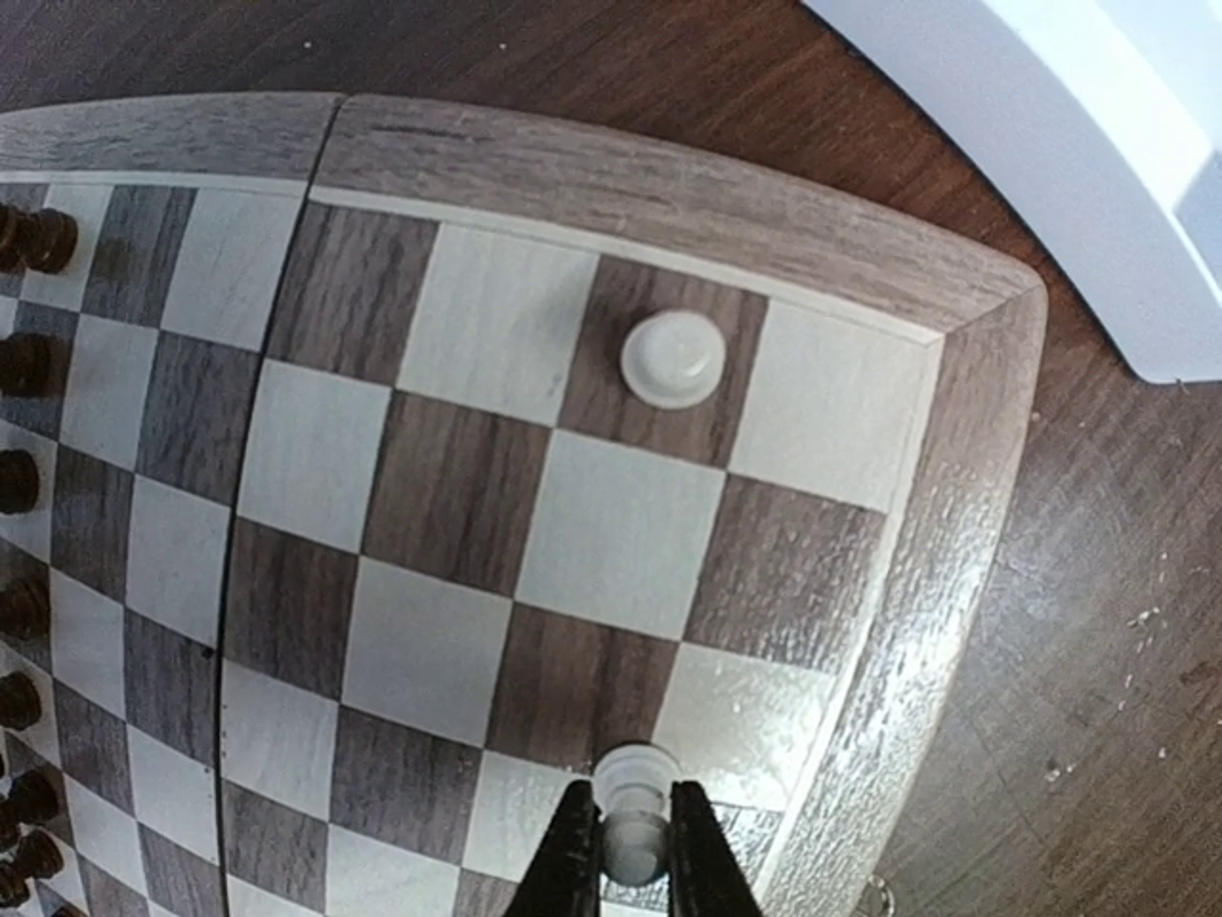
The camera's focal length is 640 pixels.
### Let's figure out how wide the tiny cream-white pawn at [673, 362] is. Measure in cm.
Around 1.6 centimeters

